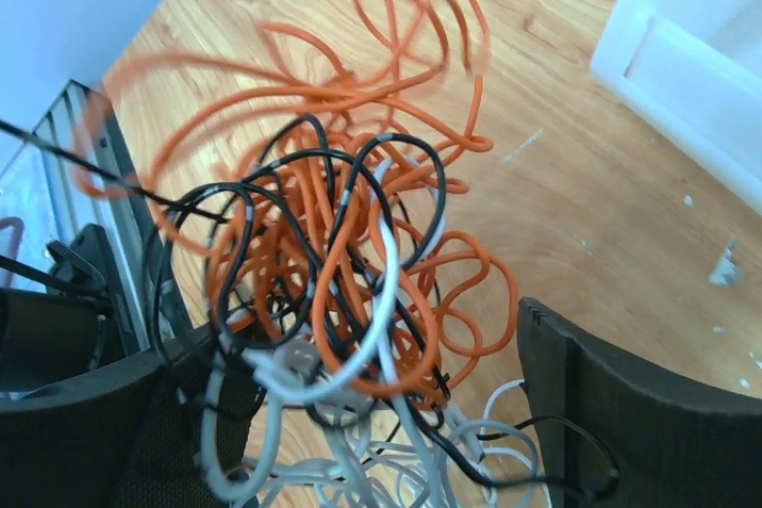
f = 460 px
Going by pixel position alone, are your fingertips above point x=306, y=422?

Yes.

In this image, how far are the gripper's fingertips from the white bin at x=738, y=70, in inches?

~4.9 inches.

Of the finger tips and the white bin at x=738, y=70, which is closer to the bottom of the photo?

The finger tips.

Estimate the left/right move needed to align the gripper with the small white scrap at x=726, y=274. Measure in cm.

Right 11.5 centimetres.

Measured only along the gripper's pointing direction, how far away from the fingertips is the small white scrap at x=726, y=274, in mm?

~14 millimetres.

